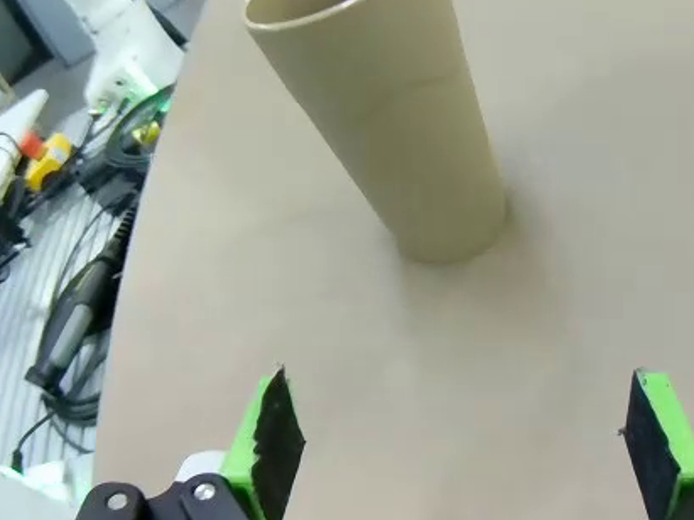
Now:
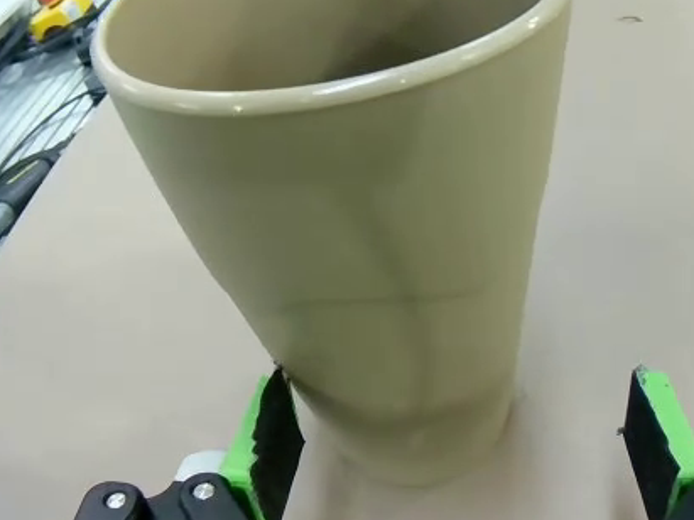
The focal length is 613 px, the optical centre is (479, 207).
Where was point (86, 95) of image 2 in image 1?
[103, 212]
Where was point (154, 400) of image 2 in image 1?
[285, 298]
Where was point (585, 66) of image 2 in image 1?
[477, 14]
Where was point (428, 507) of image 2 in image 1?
[479, 264]
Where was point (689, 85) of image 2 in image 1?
out of view
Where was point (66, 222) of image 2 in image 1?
[166, 247]
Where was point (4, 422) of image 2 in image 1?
[178, 374]
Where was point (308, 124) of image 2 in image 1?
[363, 4]
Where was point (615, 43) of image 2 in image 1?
out of view
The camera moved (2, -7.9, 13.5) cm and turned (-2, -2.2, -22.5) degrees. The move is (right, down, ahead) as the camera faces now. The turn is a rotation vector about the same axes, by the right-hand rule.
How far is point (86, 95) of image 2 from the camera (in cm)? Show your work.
Match in image 1: (103, 212)
Lens distortion: too large to triangulate
Depth by eye ≈ 60.9 cm
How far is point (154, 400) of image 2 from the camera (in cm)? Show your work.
Match in image 1: (285, 298)
Lens distortion: too large to triangulate
Depth by eye ≈ 21.0 cm
